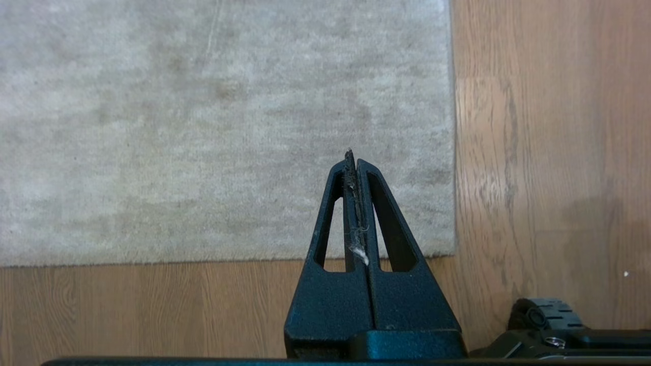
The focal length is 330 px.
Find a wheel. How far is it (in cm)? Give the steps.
Location: (539, 314)
Opposite edges: (510, 314), (575, 313)
Apparent size = sqrt((575 - 510)**2 + (314 - 313)**2) = 65 px
Actual size ~ 10.3 cm
Depth = focal length * actual size / apparent size = 330 * 10.3 / 65 = 52.3 cm
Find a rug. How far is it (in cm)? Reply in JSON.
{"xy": [188, 107], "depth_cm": 65.2}
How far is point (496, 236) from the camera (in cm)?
62.1
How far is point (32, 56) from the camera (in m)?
0.671
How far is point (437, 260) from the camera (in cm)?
62.4
